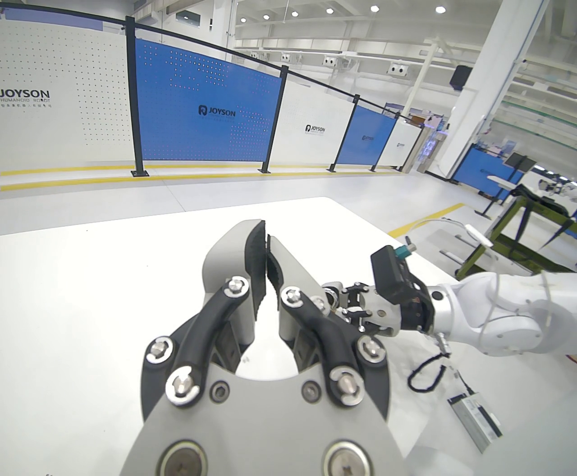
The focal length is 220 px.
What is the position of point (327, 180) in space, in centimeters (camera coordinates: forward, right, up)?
(305.2, 77.8, 85.4)

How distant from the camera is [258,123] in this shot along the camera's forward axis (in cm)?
241.9

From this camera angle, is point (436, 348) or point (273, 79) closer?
point (436, 348)

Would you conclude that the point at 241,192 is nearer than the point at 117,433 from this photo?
No

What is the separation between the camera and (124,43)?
1.412m

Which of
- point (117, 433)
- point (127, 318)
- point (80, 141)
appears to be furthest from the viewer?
point (80, 141)

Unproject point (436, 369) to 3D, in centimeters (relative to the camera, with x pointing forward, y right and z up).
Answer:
(33.6, 26.9, -21.3)

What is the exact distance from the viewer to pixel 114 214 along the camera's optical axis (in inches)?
55.87

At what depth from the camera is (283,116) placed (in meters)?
2.557

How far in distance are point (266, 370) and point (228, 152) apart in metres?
2.470

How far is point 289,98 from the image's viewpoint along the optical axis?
2458mm

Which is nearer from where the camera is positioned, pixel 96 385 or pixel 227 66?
pixel 96 385

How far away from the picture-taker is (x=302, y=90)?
250.4 cm

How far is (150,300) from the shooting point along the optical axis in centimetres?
32.4

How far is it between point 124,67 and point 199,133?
0.749 m

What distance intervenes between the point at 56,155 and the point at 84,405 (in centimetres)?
216.4

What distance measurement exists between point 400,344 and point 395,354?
2.7cm

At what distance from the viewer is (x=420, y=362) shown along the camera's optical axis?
342mm

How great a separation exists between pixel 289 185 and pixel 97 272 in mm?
2369

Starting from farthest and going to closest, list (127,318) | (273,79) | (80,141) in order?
1. (273,79)
2. (80,141)
3. (127,318)

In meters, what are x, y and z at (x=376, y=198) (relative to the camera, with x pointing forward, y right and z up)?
(2.975, 1.450, 0.593)

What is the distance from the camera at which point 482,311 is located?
0.787ft

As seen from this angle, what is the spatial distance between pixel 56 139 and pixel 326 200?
204.7 centimetres
